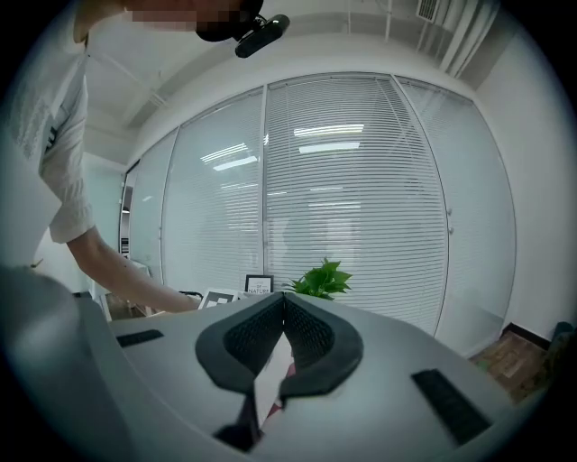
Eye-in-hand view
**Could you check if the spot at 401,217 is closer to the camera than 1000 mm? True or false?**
True.

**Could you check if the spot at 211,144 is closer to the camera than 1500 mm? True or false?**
True.

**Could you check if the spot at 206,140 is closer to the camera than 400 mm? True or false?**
False.

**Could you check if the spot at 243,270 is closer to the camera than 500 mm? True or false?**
False.

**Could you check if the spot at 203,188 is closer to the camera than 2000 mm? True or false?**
True.

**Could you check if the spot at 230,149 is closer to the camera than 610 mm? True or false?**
False.

